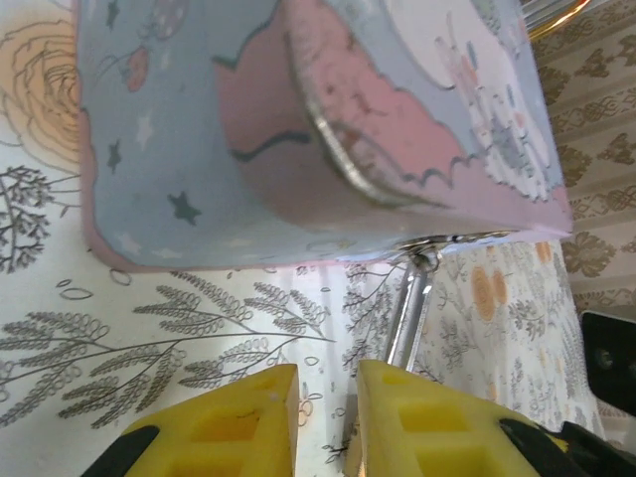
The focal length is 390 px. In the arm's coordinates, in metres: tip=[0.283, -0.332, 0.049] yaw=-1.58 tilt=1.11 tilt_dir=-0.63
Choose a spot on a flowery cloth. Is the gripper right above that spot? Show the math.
Flowery cloth: at (104, 347)
Going straight down, the gripper lands at: (243, 382)
Gap right in the picture: about -0.041 m
Gap up in the picture: about 0.008 m
Picture right, in the arm's axes = (cos(yaw), sin(yaw)) = (cos(-1.58), sin(-1.58)) = (-0.009, -1.000)
Picture up, in the arm's axes = (-sin(yaw), cos(yaw)) = (1.000, -0.009)
Move = gap right * picture right + gap up * picture up = -0.041 * (-0.009, -1.000) + 0.008 * (1.000, -0.009) = (0.008, 0.041) m
New position = tip + move = (0.283, -0.332) + (0.008, 0.041) = (0.291, -0.291) m
Distance to move = sqrt(0.008^2 + 0.041^2) = 0.042 m
Lined up (within 0.02 m)? 0.042 >= 0.02, so no
